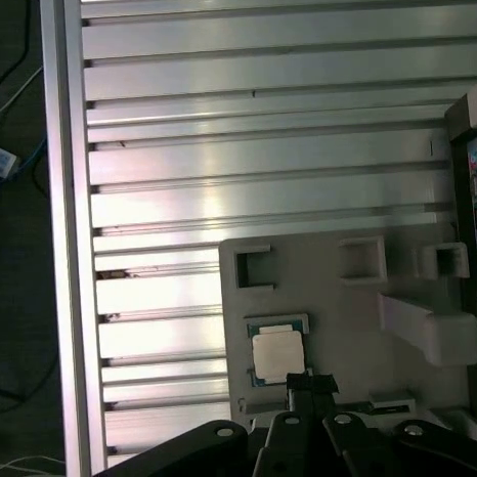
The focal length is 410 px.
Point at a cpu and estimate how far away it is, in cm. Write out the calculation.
Position in the image: (276, 355)
Edges: (253, 361), (303, 353)
Apparent size = √((303 - 253)² + (361 - 353)²) = 51 px
Real size ≈ 4.4 cm
Depth = focal length · real size / apparent size = 410 · 4.4 / 51 = 35.4 cm
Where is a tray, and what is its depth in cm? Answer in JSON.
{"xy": [362, 299], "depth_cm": 36.6}
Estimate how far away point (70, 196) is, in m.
0.37
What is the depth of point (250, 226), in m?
0.37
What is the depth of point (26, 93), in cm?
117.9
